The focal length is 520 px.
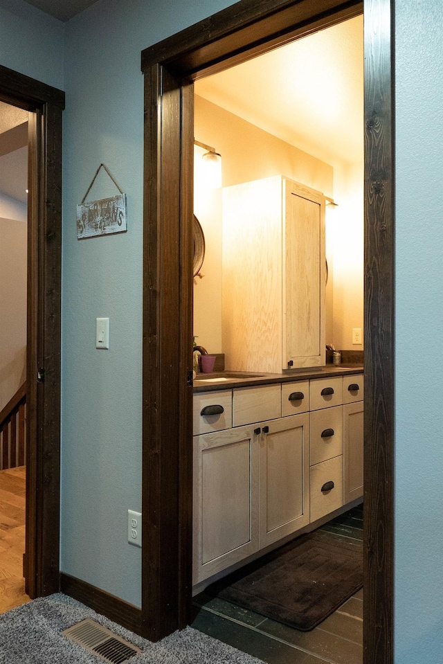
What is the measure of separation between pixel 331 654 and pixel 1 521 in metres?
2.11

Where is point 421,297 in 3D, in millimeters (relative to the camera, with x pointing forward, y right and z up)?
(1259, 482, 84)

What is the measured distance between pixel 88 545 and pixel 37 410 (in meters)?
0.58

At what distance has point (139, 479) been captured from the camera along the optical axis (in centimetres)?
192

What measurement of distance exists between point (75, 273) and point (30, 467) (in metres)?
0.84

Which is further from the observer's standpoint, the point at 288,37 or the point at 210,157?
the point at 210,157

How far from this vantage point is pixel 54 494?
7.18 ft

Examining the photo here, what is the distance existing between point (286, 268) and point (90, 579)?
1783 mm

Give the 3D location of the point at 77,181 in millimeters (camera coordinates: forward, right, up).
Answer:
(2152, -593, 620)

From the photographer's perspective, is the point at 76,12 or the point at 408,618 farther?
the point at 76,12

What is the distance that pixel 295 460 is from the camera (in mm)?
2738

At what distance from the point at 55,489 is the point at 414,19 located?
6.76ft

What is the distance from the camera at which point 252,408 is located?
2.42 m

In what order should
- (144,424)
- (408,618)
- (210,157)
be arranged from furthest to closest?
(210,157)
(144,424)
(408,618)

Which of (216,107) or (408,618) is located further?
(216,107)

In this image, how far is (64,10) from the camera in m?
2.12

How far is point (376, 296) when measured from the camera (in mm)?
1313

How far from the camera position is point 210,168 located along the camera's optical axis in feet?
9.64

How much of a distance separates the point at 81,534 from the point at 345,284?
9.50 feet

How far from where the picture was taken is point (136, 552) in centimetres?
192

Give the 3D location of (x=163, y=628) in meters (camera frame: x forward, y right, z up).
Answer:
(1.85, -0.20, -1.05)

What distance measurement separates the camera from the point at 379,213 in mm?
1305

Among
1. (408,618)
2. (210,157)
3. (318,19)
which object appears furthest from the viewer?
(210,157)
